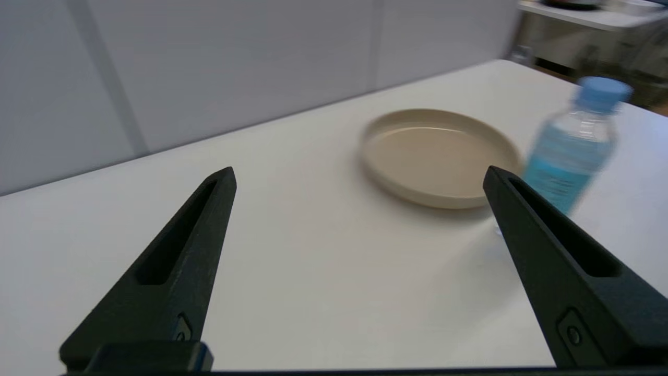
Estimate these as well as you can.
Please report the distance between the lens and the bottle. Tell me briefly. Answer: The camera is 11.1 in from the bottle.
how far away is the surface at 474,206 from the camera in this shot
Tell me briefly. Answer: I'd say 15.1 in.
Is the surface at 434,250 more than 20 in from where the picture was taken? Write 1 for yes and 0 for no. Answer: 0
